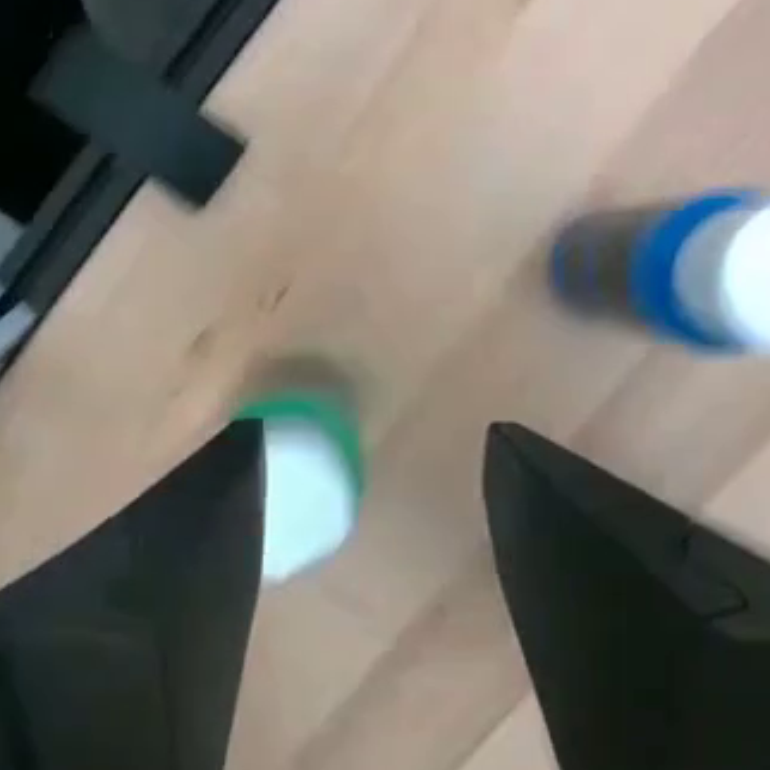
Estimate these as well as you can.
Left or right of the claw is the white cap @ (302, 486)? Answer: Left
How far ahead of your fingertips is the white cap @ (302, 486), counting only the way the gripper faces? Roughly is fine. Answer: Approximately 3 cm
